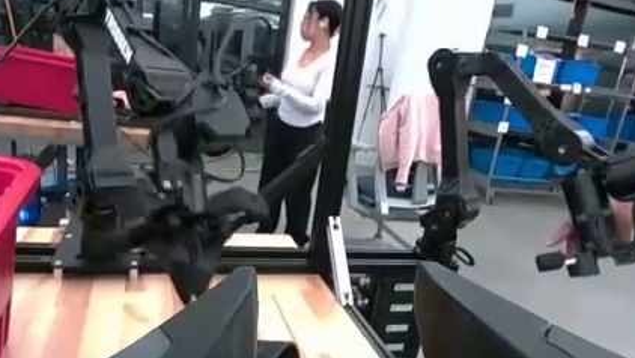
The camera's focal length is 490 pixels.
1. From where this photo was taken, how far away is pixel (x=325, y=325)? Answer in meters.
0.69
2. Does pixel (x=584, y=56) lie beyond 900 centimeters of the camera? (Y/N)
N.
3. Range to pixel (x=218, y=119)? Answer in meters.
0.51
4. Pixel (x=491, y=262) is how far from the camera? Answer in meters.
3.69
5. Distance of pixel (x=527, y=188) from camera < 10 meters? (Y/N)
Y.
